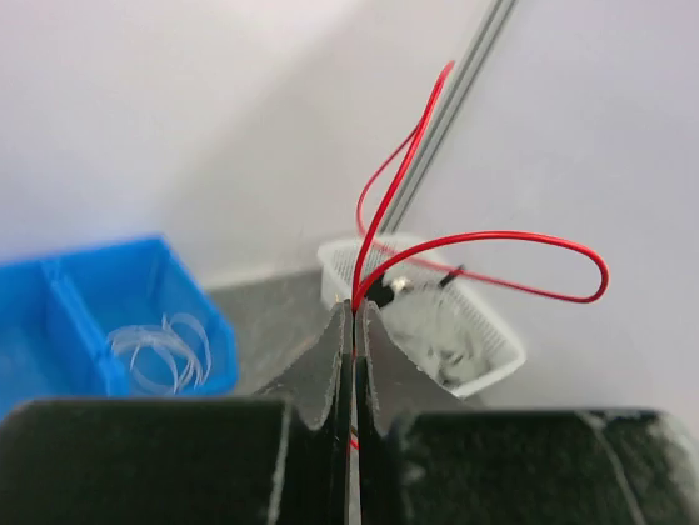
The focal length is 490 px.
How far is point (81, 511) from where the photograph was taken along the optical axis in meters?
0.03

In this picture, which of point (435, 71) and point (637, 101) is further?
point (435, 71)

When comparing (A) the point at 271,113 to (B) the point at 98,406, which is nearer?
(B) the point at 98,406

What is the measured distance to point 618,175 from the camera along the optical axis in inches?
27.59

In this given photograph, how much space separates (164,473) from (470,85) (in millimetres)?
924

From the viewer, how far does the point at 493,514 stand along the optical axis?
3.0 centimetres

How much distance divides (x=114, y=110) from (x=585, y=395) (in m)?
0.79

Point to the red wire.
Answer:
[478, 238]

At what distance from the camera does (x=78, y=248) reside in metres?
0.66

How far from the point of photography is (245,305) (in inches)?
34.35

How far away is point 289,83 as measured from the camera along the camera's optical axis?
680 mm

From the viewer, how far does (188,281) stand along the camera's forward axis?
0.67m

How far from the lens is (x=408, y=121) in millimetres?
878

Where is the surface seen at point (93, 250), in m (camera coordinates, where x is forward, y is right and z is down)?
(0.653, -0.340, -0.016)

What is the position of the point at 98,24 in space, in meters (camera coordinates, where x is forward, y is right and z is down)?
(0.501, -0.260, -0.246)

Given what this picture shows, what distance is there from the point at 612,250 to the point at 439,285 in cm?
32.9

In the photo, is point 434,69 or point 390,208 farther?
point 390,208

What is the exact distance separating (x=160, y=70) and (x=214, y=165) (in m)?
0.16
